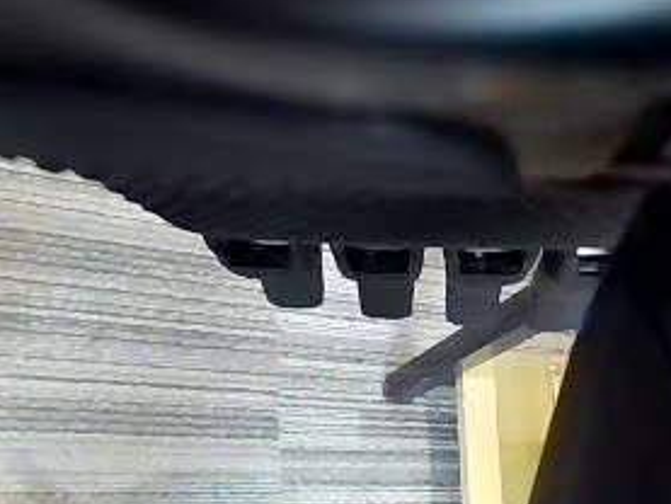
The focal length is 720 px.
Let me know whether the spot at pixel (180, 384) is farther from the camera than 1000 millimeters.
No
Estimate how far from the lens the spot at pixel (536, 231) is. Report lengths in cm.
Approximately 6.0 centimeters
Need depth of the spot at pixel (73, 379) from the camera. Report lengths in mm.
Approximately 562 millimeters
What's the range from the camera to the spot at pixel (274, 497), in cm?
Approximately 57.5 centimeters
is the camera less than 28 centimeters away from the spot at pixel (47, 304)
No
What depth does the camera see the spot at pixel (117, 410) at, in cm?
Approximately 56.3 centimeters
